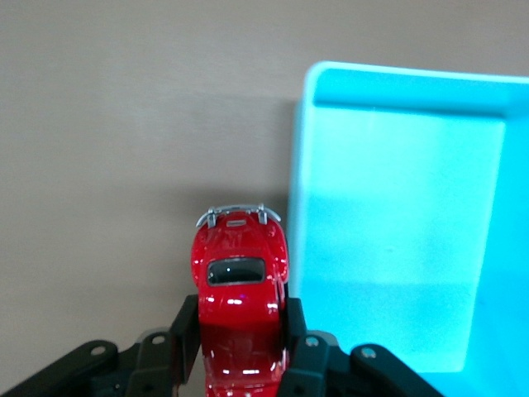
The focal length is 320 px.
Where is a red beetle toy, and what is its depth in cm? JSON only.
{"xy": [238, 273], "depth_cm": 13.6}
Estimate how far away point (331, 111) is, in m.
0.311
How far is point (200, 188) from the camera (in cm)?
31.2
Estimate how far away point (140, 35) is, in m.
0.285
